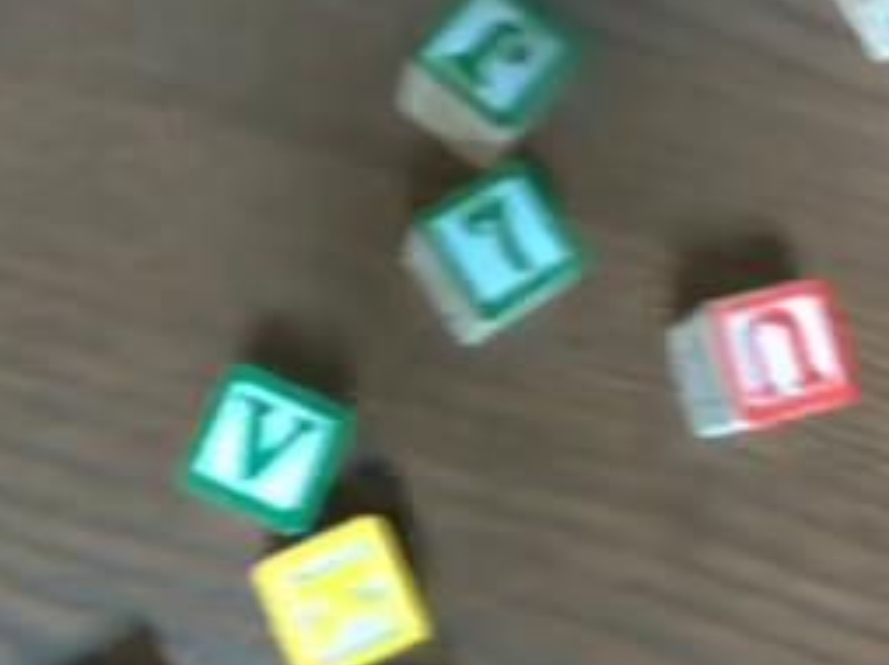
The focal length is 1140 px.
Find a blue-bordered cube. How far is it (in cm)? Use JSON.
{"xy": [495, 61], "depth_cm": 26.8}
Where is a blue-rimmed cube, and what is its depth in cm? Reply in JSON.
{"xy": [495, 257], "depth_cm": 26.3}
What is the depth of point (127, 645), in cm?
27.6
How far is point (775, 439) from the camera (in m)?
0.30
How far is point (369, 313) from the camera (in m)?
0.29
